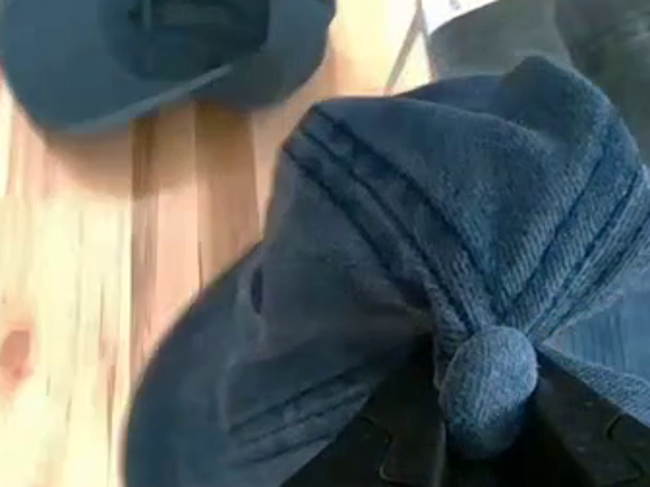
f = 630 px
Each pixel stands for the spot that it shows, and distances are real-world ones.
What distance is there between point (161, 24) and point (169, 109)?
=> 7.6 cm.
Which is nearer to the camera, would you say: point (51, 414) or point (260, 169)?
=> Point (51, 414).
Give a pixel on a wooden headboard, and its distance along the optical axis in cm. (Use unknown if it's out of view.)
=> unknown
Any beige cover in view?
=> No.
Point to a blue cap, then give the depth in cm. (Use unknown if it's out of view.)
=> (465, 269), 8.4 cm
